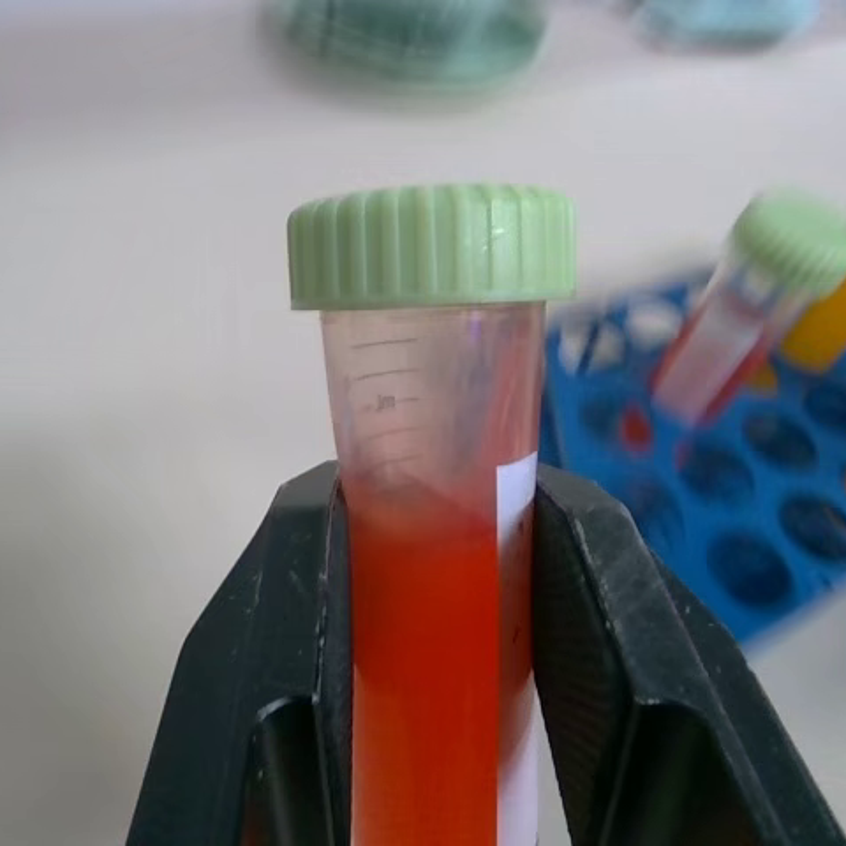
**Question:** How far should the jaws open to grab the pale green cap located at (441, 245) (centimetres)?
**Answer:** 1.2 cm

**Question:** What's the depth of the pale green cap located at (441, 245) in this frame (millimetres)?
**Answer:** 69 mm

